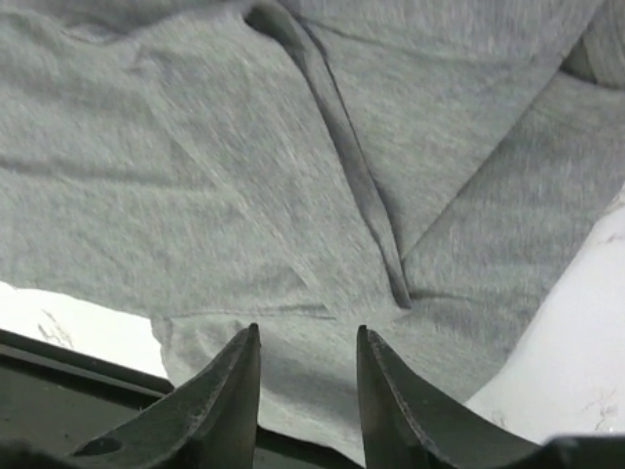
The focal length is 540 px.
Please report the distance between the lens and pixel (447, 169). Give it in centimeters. 24.1 cm.
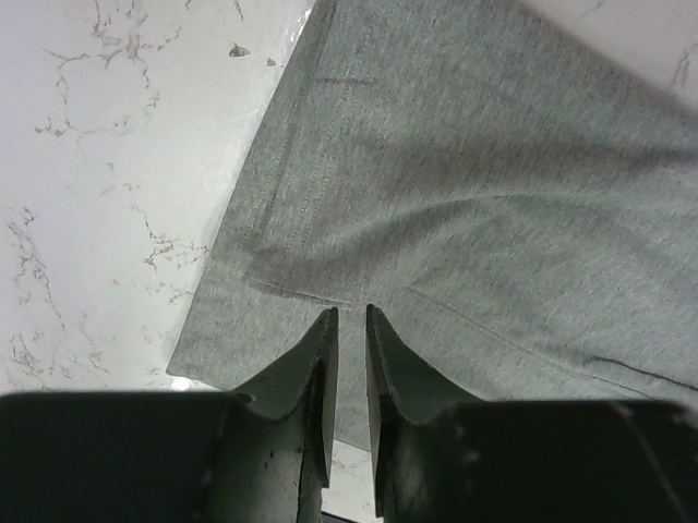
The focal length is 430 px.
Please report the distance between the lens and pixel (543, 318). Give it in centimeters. 25.4 cm.
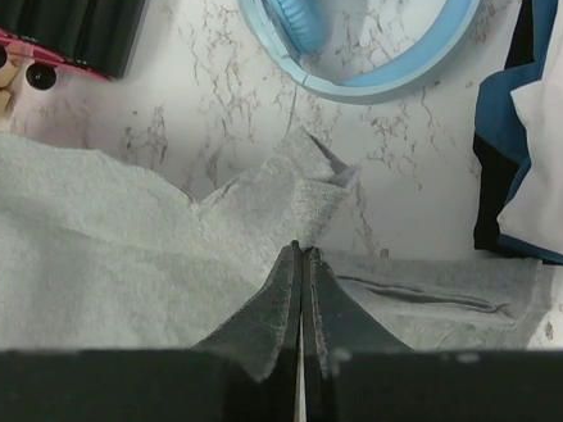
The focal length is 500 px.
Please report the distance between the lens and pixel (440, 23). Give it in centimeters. 36.1 cm.
